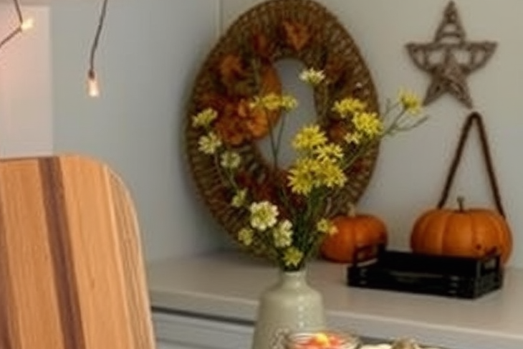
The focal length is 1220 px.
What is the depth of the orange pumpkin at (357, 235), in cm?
280.9
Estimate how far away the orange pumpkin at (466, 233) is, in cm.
264.1
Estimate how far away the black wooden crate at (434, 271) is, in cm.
250.8
